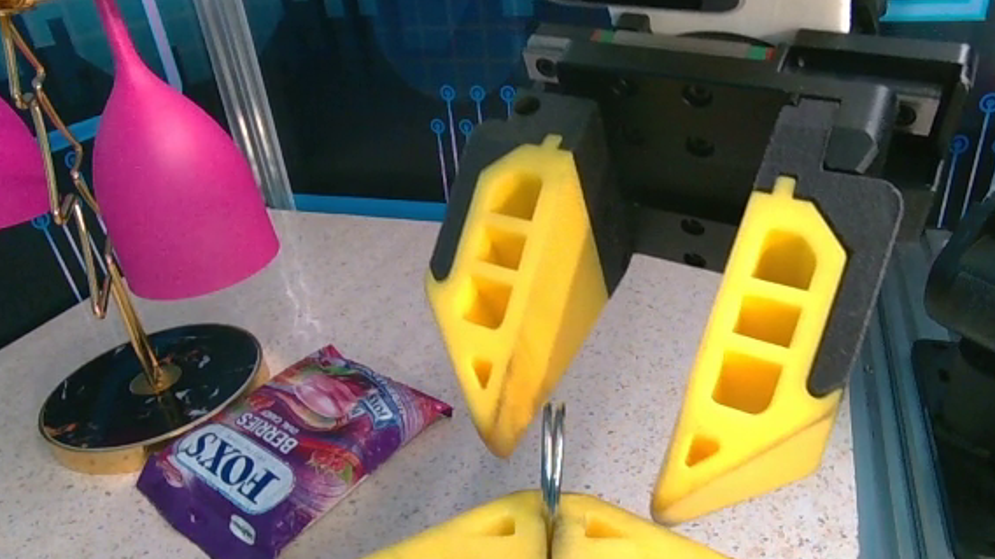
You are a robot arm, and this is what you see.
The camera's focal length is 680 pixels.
For this image, determine the depth of the purple snack packet.
Answer: 40.4 cm
Not the length, the width: how wide is the purple snack packet?
Answer: 14.8 cm
